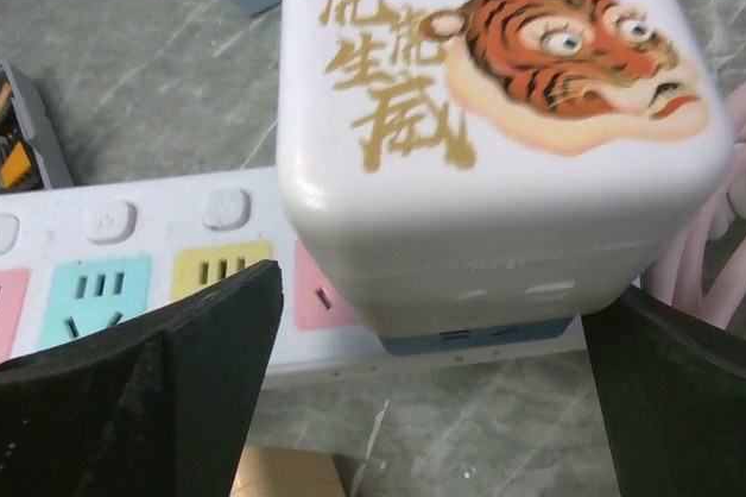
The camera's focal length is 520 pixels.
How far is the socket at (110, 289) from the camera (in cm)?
16.5
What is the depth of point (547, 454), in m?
0.196
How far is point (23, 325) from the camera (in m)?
0.167
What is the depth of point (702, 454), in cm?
7.6
